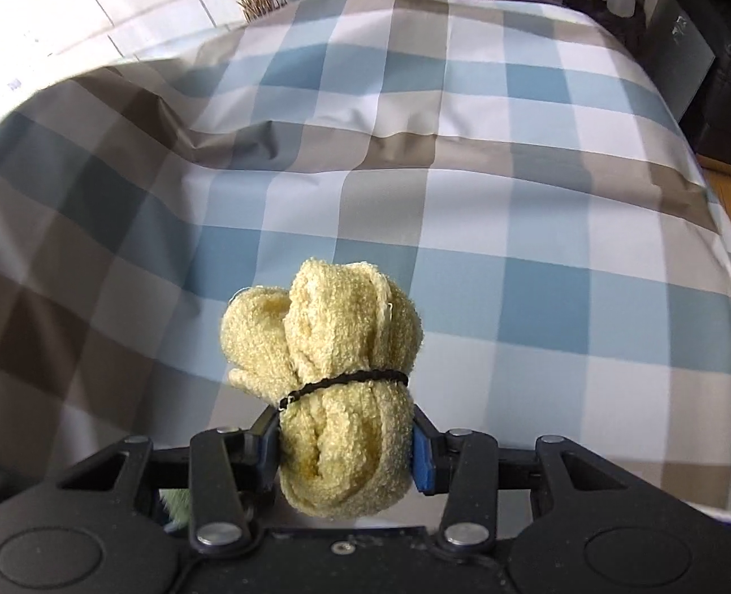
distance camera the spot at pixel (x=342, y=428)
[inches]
4.2 inches
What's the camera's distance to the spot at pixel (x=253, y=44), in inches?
16.5 inches
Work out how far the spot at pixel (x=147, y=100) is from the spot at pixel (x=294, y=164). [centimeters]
16.7 centimeters
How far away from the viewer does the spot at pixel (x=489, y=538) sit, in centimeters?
5.4 centimeters
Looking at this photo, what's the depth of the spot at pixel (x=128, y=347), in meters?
0.284 meters
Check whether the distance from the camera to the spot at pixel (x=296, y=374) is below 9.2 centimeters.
no
